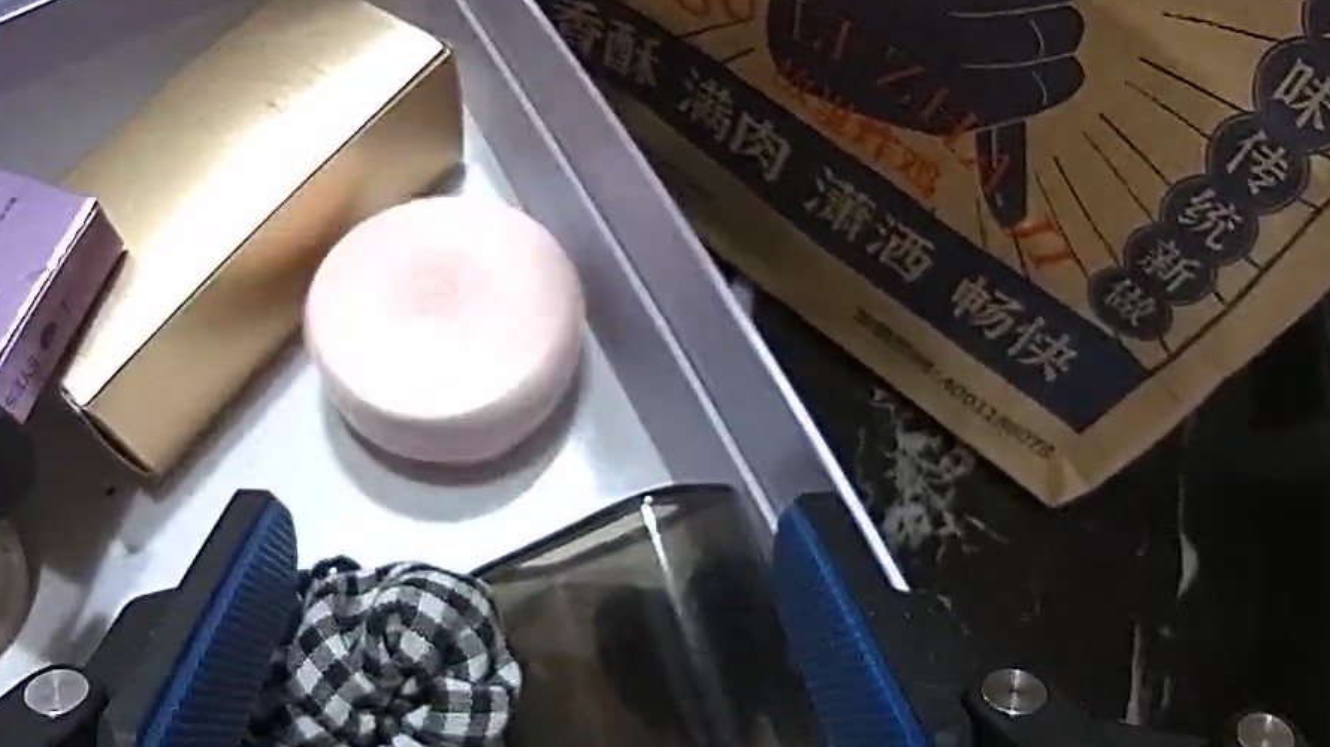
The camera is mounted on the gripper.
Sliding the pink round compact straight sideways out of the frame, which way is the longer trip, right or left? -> right
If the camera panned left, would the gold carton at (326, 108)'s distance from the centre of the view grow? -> no
